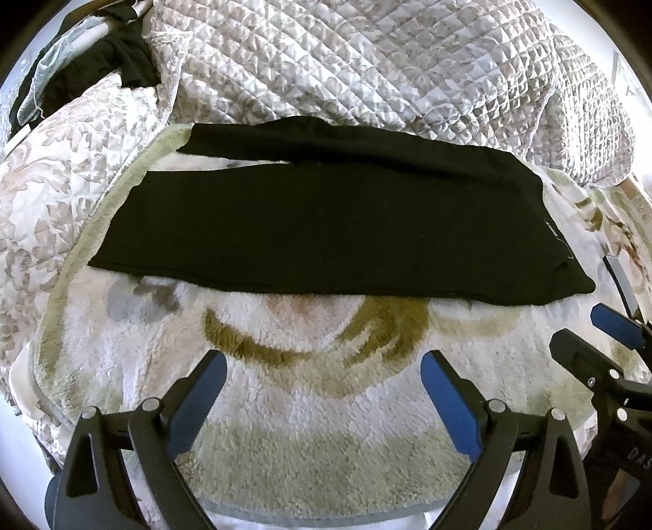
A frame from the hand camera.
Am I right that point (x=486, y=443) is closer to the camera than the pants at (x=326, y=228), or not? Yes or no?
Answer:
Yes.
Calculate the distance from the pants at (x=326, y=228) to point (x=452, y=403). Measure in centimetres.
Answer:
About 17.0 cm.
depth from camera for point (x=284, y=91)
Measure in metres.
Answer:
About 0.346 m.
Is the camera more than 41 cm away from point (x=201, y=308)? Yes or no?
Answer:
No.
